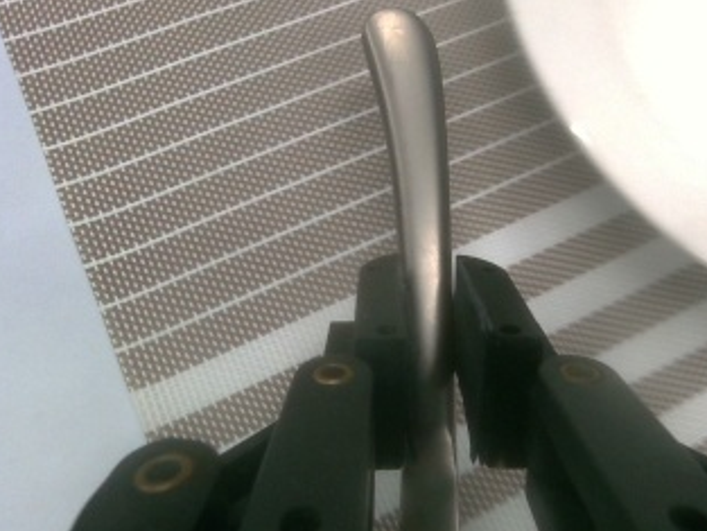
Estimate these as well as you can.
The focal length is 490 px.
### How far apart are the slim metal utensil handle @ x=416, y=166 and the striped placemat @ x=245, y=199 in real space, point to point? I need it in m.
About 0.06 meters

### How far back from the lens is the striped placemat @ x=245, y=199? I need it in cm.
About 14 centimeters

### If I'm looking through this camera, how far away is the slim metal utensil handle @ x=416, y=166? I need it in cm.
About 10 centimeters

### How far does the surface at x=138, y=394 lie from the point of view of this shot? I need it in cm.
About 13 centimeters

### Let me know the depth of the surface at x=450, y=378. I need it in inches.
About 4 inches

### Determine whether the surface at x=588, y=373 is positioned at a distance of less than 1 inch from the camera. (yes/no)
No

